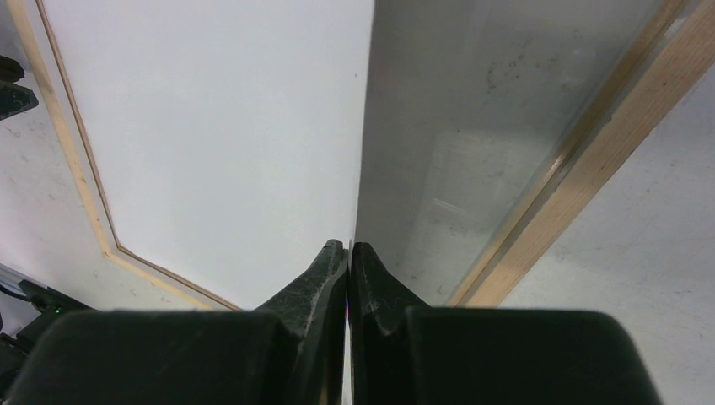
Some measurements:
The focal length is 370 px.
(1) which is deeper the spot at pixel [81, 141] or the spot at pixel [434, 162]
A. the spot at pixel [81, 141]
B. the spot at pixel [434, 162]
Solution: A
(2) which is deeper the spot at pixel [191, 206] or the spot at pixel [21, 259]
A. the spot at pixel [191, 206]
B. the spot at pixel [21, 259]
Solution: B
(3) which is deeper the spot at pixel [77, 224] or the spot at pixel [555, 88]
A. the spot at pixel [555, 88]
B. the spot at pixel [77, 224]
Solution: B
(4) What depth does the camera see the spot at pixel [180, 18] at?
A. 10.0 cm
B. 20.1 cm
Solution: B
